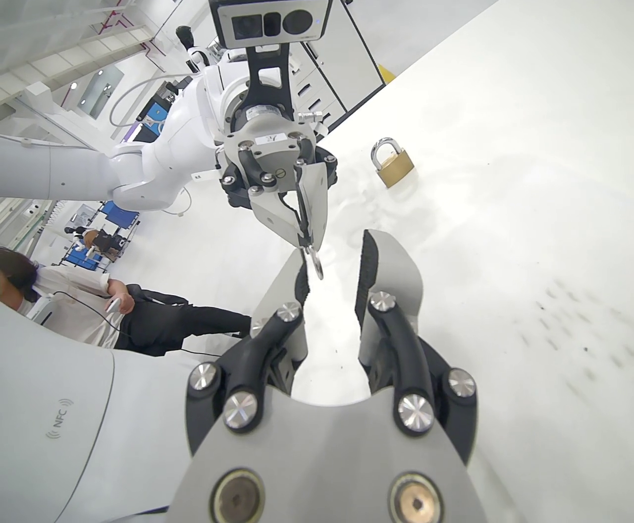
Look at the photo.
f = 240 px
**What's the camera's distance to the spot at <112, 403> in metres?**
Roughly 0.25m

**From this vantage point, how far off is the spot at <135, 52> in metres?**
Roughly 4.51m

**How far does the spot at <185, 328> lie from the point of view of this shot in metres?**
Roughly 1.16m

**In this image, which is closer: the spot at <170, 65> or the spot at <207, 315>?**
The spot at <207, 315>

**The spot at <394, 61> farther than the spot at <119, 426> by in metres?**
Roughly 1.95m

